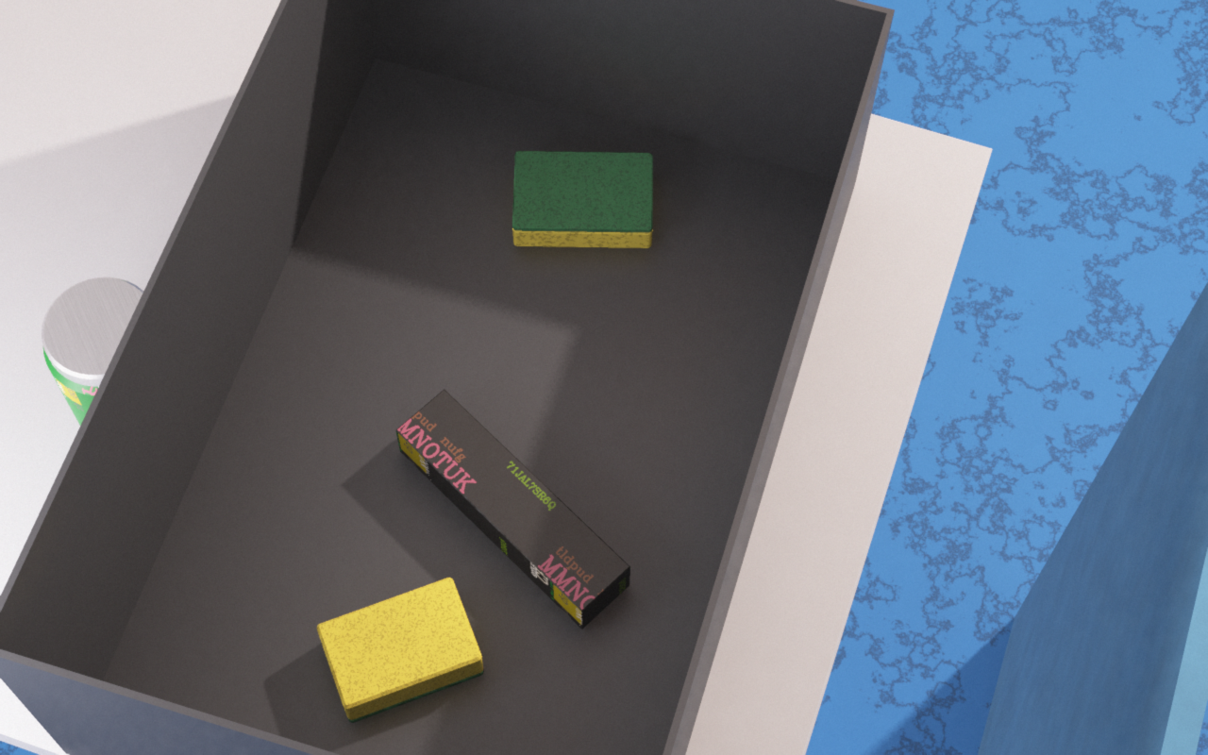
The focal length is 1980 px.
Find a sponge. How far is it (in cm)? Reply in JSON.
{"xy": [582, 199], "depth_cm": 149.6}
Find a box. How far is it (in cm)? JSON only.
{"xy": [513, 509], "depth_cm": 137.4}
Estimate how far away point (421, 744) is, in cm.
133.9
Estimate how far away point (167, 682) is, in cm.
135.7
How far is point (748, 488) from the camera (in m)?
1.188
